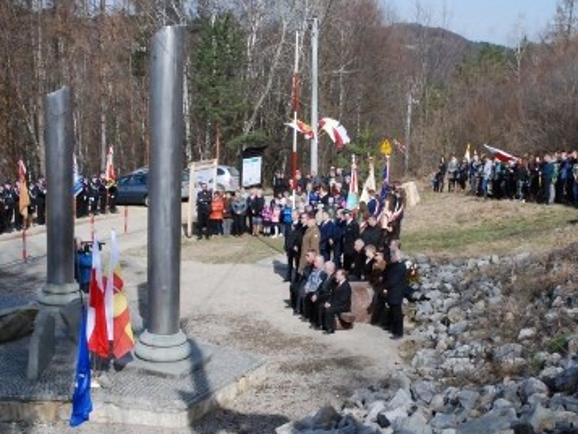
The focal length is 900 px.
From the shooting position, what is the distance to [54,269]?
1428cm

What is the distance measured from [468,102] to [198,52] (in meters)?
17.4

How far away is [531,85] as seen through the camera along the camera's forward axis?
46.3 m

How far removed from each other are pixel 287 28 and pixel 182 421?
3684 cm

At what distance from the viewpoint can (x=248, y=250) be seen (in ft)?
79.4

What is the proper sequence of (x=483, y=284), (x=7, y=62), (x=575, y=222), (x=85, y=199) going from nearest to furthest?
(x=7, y=62)
(x=483, y=284)
(x=575, y=222)
(x=85, y=199)

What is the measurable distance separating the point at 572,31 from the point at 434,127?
22830 mm

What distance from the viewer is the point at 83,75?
750cm

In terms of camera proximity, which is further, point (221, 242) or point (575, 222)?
point (221, 242)

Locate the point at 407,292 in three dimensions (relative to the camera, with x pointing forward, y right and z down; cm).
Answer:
(1681, 222, 141)

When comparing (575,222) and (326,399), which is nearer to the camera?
(326,399)

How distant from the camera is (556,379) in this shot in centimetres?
974

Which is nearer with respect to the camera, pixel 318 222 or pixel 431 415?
pixel 431 415

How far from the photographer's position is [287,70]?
48681mm

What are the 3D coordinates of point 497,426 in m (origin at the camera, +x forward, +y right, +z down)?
(7.93, 1.87, 1.87)

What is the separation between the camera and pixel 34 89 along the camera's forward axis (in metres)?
6.43

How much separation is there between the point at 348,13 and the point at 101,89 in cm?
4932

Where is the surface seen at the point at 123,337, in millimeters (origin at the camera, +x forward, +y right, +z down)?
(11574, -2125, 1554)

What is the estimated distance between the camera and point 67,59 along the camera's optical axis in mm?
6967

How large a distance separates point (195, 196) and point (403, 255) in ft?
26.7

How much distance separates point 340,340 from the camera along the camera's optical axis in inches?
589

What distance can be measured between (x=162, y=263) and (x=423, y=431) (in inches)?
186

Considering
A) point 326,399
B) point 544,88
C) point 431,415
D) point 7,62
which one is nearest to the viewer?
point 7,62
